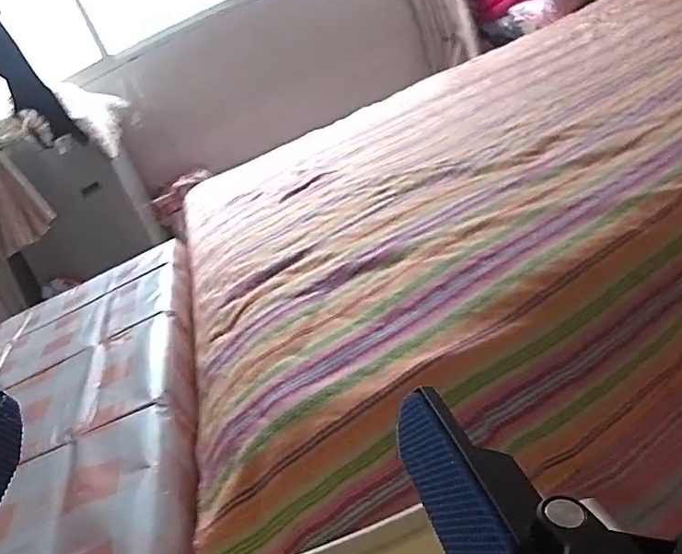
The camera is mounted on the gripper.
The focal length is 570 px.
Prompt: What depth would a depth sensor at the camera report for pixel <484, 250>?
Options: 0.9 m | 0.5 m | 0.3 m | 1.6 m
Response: 0.5 m

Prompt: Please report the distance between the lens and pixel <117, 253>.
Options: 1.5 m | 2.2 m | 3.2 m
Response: 2.2 m

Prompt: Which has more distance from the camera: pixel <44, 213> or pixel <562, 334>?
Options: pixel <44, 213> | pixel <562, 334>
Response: pixel <44, 213>

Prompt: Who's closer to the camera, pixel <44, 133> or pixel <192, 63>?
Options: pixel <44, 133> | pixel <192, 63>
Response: pixel <44, 133>

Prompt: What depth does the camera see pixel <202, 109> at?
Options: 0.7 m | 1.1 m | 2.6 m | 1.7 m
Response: 2.6 m

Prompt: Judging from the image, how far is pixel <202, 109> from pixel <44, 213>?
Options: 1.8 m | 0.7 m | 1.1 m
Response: 1.1 m

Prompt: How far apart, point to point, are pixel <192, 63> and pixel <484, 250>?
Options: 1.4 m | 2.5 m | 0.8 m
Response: 2.5 m

